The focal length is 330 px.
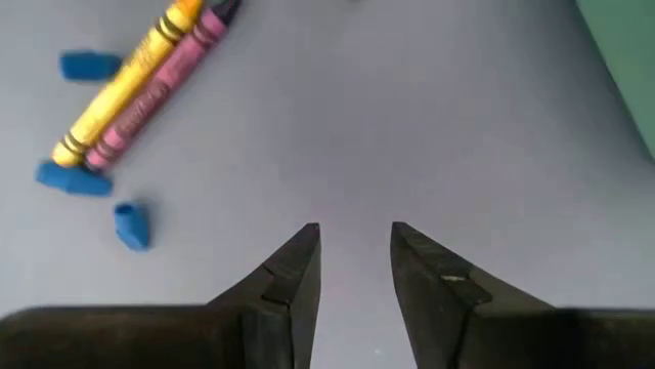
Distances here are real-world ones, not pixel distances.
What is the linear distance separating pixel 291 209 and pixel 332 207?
18 millimetres

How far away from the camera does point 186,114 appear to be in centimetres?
13.6

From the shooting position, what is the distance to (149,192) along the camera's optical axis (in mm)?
147

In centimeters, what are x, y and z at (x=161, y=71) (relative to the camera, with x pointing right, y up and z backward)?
(-6.3, 4.2, -12.6)

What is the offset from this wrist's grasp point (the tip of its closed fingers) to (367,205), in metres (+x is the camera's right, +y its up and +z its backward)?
(0.007, 0.009, -0.037)

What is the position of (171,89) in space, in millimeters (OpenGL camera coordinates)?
(-60, 36, -128)

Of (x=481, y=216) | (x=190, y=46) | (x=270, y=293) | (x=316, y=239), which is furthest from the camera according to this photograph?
(x=481, y=216)

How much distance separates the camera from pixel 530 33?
4.87 inches

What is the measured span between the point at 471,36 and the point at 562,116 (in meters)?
0.049

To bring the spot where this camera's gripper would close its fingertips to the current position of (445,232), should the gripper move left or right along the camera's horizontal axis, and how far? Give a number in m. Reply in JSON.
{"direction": "right", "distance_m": 0.042}

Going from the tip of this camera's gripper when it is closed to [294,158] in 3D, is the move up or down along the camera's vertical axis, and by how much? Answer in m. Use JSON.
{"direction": "up", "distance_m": 0.029}

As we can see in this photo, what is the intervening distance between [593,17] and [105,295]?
235 millimetres

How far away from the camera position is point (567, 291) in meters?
0.156

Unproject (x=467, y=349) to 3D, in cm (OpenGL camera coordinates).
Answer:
(2.6, -3.1, -6.2)

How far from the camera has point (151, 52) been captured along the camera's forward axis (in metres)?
0.123

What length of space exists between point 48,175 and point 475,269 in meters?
0.162

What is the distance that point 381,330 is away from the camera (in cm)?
16.5

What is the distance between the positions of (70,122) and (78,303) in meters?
0.092

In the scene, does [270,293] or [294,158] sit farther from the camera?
[294,158]

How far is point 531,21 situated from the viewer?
12.2 cm

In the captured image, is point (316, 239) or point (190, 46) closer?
point (316, 239)

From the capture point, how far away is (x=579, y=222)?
146 mm

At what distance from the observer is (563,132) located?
134 millimetres

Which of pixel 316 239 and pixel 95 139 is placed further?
pixel 95 139

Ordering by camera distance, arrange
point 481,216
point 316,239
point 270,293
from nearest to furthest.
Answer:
point 270,293 → point 316,239 → point 481,216

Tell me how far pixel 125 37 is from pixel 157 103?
28 mm

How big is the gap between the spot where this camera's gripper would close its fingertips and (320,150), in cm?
4.6
